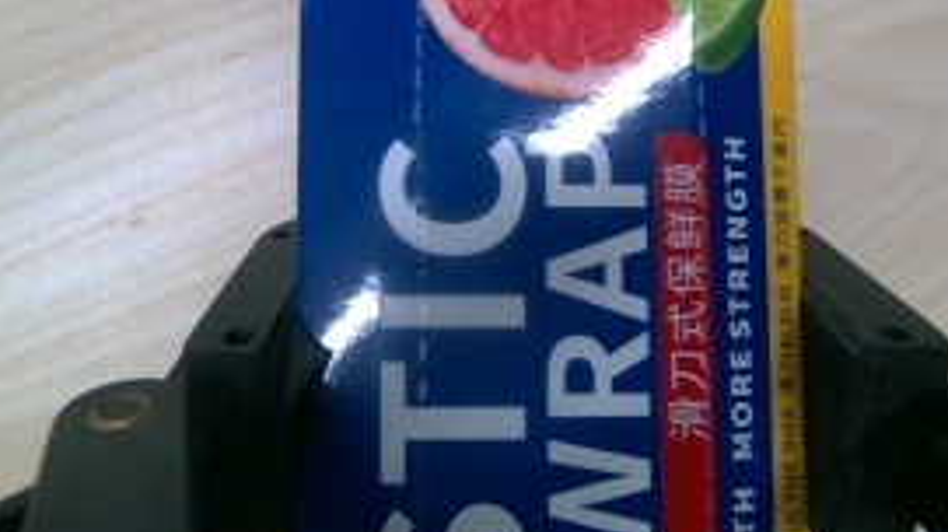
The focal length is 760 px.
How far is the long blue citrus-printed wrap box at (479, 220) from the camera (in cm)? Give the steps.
True size ~ 5.2 cm
Edges: (302, 220), (795, 220)
Size in the image = 795 - 302 = 493 px
Distance = focal length * true size / size in the image = 760 * 5.2 / 493 = 8.0 cm
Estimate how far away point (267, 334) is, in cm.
7.3
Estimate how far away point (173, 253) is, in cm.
14.6
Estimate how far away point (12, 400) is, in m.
0.141
